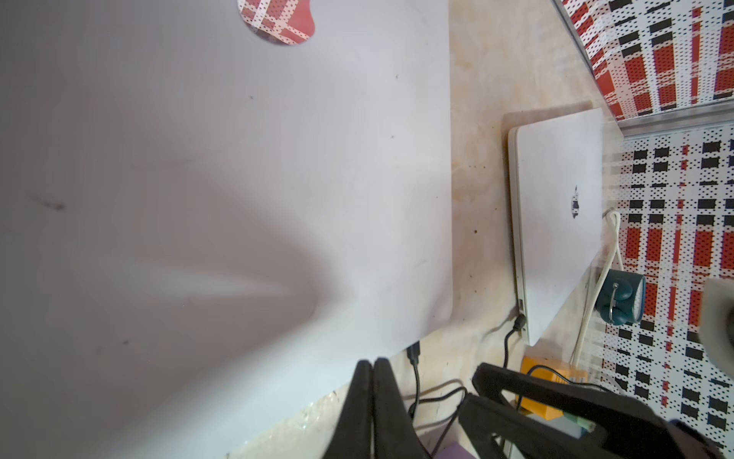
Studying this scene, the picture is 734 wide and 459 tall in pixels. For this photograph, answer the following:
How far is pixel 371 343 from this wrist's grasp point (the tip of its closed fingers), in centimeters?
3.5

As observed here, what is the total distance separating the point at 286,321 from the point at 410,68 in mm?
128

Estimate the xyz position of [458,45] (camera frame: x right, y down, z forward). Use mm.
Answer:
(63, -119, 180)

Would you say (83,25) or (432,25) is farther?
(432,25)

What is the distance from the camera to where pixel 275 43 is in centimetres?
9.2

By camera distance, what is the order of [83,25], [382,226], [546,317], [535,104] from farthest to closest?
[546,317], [535,104], [382,226], [83,25]

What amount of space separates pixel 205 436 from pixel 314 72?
129 mm

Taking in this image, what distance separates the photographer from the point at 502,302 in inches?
9.77

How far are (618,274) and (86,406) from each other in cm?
67.6

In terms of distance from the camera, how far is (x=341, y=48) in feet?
0.352

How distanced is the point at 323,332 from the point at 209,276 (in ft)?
0.168

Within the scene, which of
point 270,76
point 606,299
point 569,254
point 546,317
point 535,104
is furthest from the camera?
point 606,299

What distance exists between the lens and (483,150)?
21.0 cm

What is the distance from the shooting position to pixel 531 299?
263 millimetres

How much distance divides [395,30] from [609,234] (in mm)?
642

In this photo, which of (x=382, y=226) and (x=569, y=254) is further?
(x=569, y=254)

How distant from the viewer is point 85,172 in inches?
2.58

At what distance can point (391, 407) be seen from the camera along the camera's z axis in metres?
0.071

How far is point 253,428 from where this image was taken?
97mm

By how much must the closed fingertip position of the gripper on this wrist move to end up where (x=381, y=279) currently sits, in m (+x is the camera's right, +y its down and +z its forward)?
(0.006, -0.026, 0.035)

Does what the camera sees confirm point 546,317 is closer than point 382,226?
No

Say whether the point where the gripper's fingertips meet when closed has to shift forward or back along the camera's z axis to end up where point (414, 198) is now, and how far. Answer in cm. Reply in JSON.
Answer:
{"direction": "forward", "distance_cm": 4.6}

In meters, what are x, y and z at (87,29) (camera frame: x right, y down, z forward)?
(-0.071, -0.046, 0.064)

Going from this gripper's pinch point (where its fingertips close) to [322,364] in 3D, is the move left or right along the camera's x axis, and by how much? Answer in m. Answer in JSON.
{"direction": "left", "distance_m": 0.021}

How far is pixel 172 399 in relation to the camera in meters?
0.080

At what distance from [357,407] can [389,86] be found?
0.124m

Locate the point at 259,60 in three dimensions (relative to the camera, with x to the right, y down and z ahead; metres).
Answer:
(-0.038, -0.054, 0.089)
